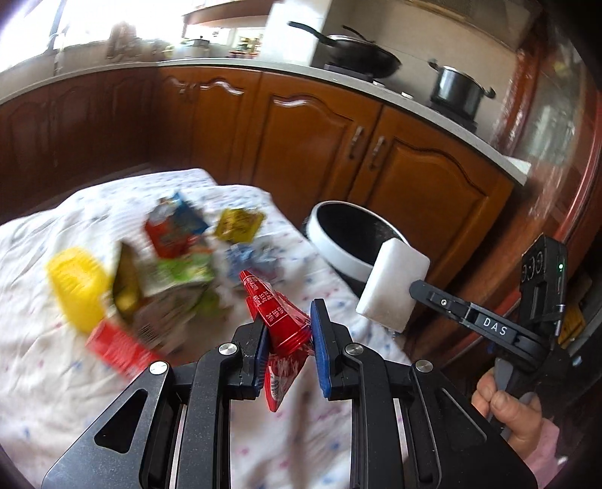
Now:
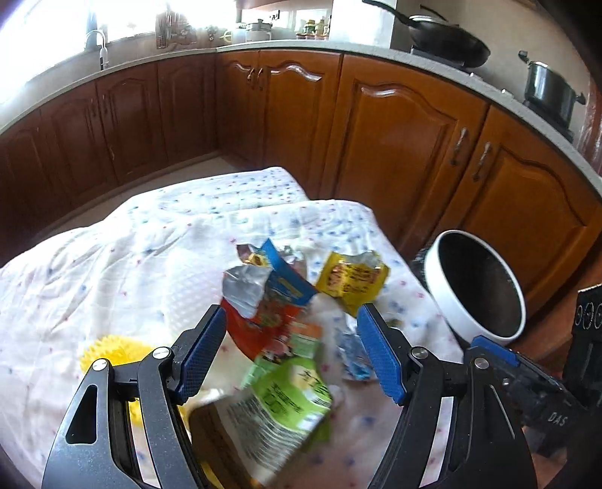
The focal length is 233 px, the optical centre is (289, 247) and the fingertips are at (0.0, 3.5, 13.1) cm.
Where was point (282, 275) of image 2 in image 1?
[183, 210]
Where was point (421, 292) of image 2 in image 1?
[300, 239]
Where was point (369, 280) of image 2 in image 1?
[248, 223]
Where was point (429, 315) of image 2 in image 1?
[307, 253]
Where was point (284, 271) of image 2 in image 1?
[184, 208]
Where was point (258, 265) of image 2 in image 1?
[168, 205]
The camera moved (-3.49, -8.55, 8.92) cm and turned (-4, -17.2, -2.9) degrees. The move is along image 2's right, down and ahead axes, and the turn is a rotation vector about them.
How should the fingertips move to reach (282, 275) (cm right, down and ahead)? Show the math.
Match in image 1: (183, 210)
Lens distortion: small
Corrected for the turn = (183, 210) rotated by (4, 17.2, 2.9) degrees = (261, 193)
Parallax in y = 193 − 275 = -82 px
Pixels from centre = 193 − 247 = -54 px
Depth = (focal length × move down − pixels from centre × move ahead) ÷ parallax = (233 × (-8.55) − (-54) × 8.92) ÷ (-82) = (-1992.15 − (-481.68)) ÷ (-82) = -1510.47 ÷ (-82) = 18.4 cm
Right of the camera = (x − centre x) × depth ÷ focal length = (282 − 289) × 18.4 ÷ 233 = -0.6 cm
Down from the camera = (y − centre y) × depth ÷ focal length = (275 − 247) × 18.4 ÷ 233 = 2.2 cm
Offset = (right, down, depth) − fingertips = (-0.6, 2.2, 18.4) − (0.0, 3.5, 13.1) = (-0.6, -1.3, 5.3) cm
If I closed now, would that point be between the fingertips? no
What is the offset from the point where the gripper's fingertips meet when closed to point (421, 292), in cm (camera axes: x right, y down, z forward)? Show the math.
Match in image 1: (300, 239)
Lens distortion: too large to triangulate
Estimated depth ≈ 24.1 cm
Right of the camera ≈ 15.6 cm
Down from the camera ≈ 5.3 cm
Offset = (right, down, depth) − fingertips = (15.6, 5.3, 24.1) − (0.0, 3.5, 13.1) = (15.6, 1.8, 11.0) cm
If I closed now, would that point be between the fingertips? no
